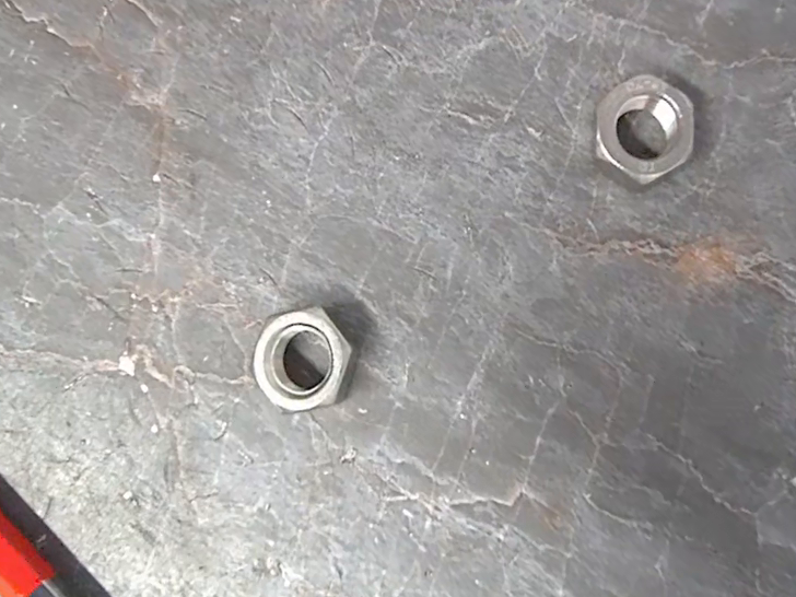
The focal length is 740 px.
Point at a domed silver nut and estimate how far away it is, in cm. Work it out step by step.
Location: (648, 110)
Edges: (645, 75), (645, 184)
Size in pixels = 184 - 75 = 109 px
Physical size ≈ 2.6 cm
Depth = focal length * physical size / size in pixels = 740 * 2.6 / 109 = 17.7 cm
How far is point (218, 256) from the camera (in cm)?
20.0
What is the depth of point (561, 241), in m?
0.19
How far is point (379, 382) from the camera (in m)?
0.19
